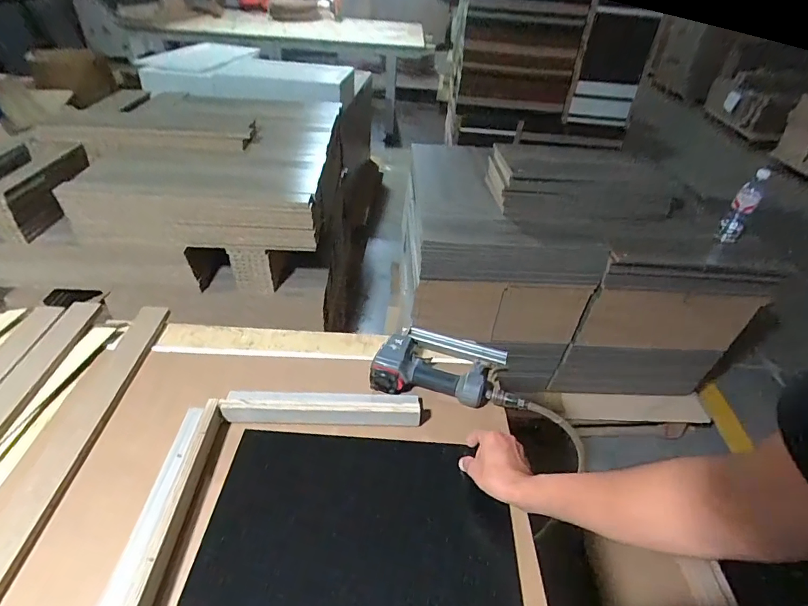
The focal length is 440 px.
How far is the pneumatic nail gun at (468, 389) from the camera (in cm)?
80.6
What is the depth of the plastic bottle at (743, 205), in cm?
115.8
